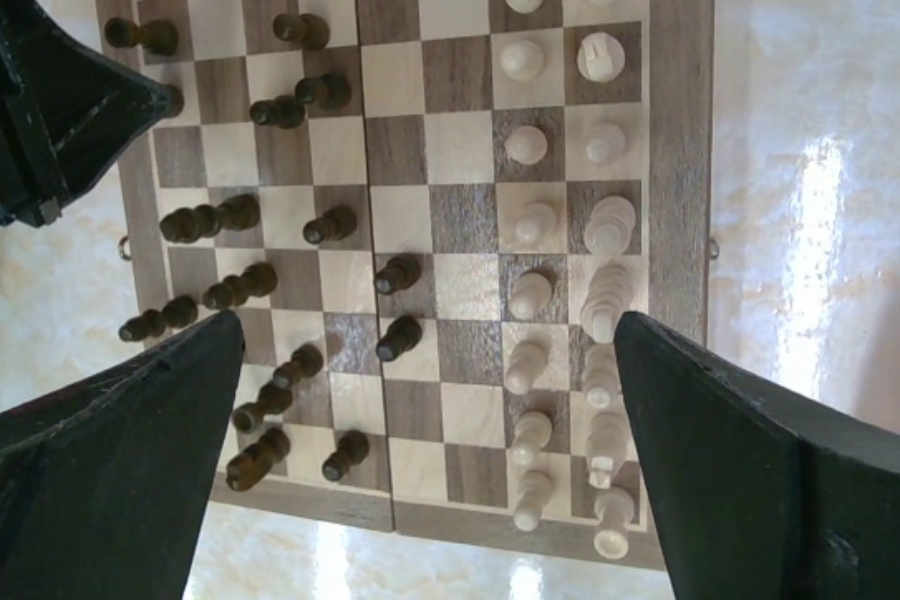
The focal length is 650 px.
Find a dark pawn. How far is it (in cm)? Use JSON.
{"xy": [352, 451], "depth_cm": 31.2}
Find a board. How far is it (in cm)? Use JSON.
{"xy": [410, 153], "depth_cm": 28.6}
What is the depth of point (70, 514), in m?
0.079
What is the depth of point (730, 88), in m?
0.266
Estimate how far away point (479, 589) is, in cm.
34.8
